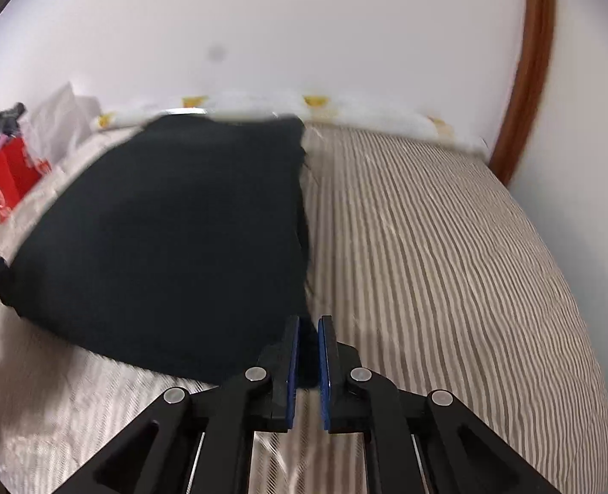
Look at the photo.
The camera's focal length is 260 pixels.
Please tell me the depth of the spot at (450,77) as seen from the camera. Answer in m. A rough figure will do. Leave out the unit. 0.39
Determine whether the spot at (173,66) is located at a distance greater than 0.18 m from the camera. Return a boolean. true
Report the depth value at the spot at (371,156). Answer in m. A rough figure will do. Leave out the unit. 0.38
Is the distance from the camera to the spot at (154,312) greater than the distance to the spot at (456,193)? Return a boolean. false
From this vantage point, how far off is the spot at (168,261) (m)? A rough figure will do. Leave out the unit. 0.14
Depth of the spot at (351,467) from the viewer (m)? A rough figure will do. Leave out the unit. 0.11
